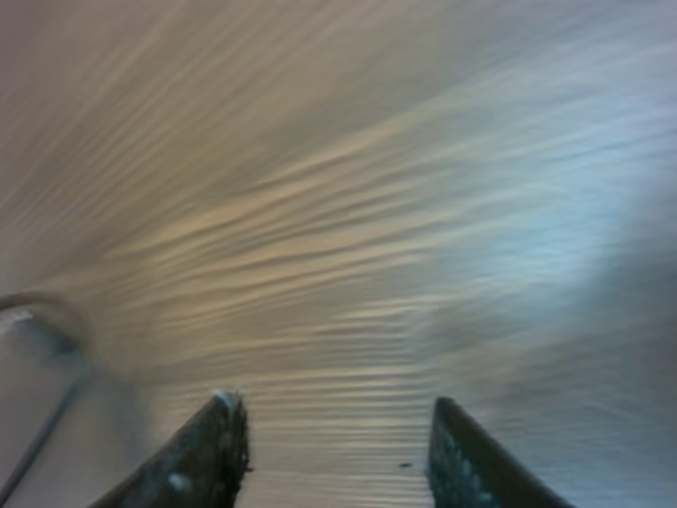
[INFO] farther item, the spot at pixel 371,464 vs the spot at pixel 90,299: The spot at pixel 90,299.
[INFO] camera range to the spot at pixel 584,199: 14.0 centimeters.
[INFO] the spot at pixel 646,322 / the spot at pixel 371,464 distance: 11.1 centimeters.
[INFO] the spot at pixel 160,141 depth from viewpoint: 24.1 centimeters.
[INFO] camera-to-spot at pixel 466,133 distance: 15.9 centimeters.
